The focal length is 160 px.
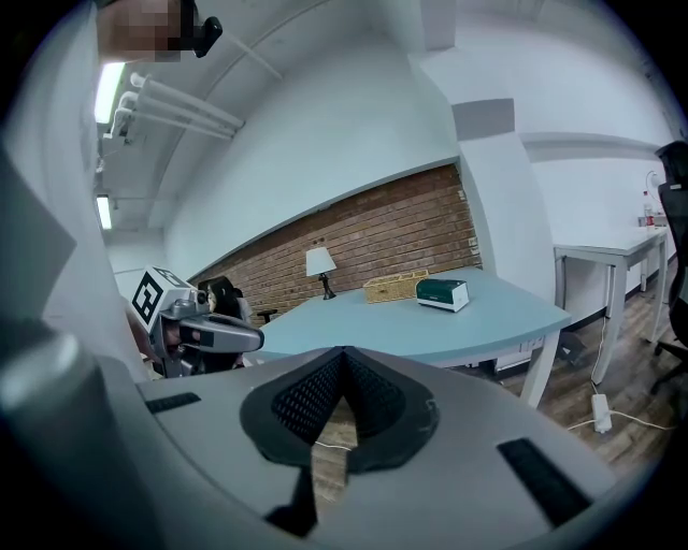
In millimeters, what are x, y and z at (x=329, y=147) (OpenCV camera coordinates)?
(-115, -890, 996)

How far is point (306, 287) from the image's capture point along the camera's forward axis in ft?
4.67

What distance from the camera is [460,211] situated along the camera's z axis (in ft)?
2.89

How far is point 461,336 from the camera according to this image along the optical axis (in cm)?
32.0

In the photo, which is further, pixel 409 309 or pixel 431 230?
pixel 431 230

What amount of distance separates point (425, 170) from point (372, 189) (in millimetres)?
382

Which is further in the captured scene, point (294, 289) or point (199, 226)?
point (199, 226)

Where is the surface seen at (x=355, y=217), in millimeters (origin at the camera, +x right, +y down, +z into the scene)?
(71, -400, 1154)

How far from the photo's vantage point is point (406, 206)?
3.304 ft

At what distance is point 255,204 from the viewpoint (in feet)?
4.39

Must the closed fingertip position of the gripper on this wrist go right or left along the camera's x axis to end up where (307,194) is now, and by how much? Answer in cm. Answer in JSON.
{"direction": "left", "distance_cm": 27.0}

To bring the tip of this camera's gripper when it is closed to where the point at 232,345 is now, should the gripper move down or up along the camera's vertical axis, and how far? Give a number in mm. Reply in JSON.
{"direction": "down", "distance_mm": 32}

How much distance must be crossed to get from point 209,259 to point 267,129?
1758 millimetres

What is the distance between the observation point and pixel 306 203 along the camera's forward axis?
1136 mm

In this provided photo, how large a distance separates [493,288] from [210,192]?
2817 mm

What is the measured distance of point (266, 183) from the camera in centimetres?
125.4

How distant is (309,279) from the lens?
1.40 metres

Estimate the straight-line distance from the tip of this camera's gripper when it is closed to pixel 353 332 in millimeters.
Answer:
446

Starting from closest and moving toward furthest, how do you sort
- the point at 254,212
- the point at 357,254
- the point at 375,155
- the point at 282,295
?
the point at 375,155, the point at 357,254, the point at 254,212, the point at 282,295

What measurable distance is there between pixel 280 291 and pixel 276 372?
163.4 cm

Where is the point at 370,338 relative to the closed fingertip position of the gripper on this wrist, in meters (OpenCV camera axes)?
(0.079, 0.142, 0.346)

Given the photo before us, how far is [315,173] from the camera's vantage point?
1.07m

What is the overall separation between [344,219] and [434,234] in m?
0.65

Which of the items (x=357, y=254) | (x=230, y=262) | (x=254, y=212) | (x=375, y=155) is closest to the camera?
(x=375, y=155)

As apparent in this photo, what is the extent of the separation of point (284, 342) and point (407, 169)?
1.11 m

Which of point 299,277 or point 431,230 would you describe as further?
point 299,277

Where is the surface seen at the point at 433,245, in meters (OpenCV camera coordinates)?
(0.577, -0.175, 0.984)
